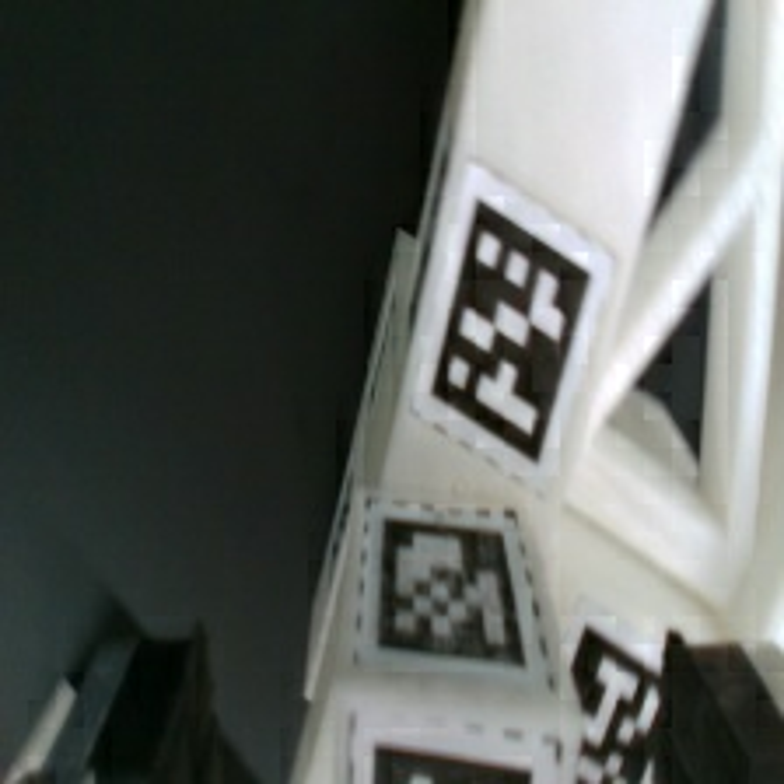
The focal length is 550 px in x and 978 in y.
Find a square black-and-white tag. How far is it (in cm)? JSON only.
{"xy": [509, 306], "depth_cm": 8.9}
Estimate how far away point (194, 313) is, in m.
0.195
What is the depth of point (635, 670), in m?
0.103
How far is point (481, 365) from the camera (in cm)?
9.1
